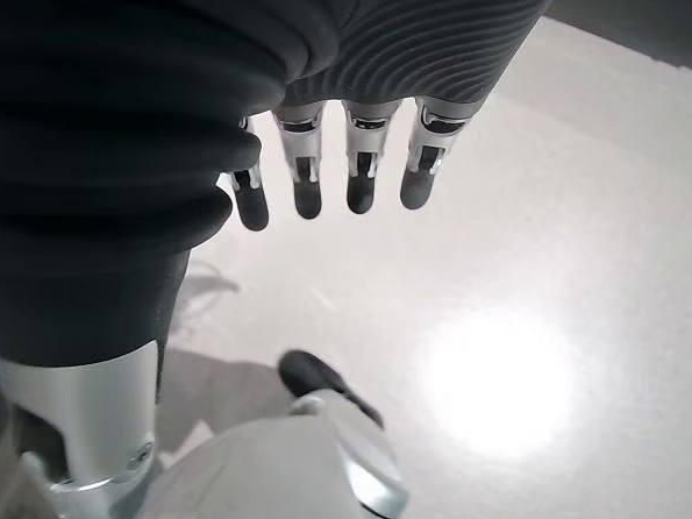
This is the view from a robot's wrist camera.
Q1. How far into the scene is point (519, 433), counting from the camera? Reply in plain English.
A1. The depth is 55.5 centimeters.

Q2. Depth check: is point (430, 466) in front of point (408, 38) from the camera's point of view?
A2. No.

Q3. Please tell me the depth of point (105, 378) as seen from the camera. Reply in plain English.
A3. Somewhere near 7.1 centimeters.

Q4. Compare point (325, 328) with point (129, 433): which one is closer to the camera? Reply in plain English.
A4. Closer: point (129, 433)

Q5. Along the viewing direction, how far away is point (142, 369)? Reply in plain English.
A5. 7.7 centimeters.

